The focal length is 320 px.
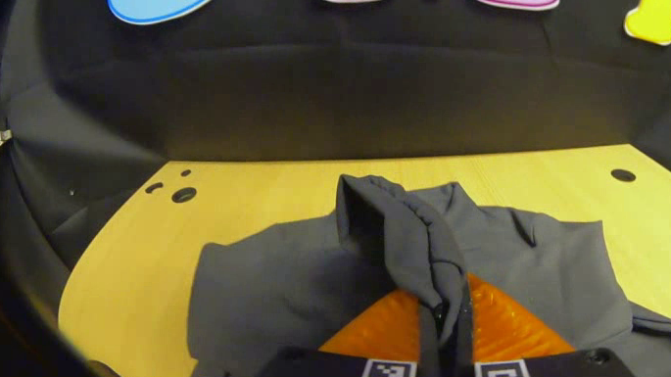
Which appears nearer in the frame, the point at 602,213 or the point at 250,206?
the point at 602,213

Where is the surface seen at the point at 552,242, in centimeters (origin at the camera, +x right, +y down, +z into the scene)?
(24.9, 8.5, 30.5)

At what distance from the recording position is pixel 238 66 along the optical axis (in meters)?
0.459

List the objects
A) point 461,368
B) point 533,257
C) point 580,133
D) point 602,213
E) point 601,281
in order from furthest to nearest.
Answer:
1. point 580,133
2. point 602,213
3. point 533,257
4. point 601,281
5. point 461,368

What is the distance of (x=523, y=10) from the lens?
0.312 metres

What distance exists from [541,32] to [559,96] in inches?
5.53

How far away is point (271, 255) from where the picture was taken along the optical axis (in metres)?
0.395

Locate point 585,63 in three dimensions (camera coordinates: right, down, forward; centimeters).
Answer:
(38.6, -22.4, 34.1)

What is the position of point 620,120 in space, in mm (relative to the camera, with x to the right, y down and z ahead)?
(551, -136, 412)

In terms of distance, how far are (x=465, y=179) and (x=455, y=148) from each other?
85 mm

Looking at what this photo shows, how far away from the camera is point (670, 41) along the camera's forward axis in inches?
9.68

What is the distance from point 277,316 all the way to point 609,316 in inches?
12.65

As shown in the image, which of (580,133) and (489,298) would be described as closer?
(489,298)

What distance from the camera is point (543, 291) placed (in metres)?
0.253

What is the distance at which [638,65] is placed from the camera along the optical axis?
309mm

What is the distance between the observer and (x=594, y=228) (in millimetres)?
310

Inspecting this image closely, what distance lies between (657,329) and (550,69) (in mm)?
460

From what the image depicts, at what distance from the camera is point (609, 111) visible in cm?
40.1

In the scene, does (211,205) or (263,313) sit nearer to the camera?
(263,313)

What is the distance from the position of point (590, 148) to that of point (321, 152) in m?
0.556

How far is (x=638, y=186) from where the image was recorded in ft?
1.183

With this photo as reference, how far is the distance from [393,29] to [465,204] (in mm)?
303

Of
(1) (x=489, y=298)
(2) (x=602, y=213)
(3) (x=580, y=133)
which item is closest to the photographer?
(1) (x=489, y=298)
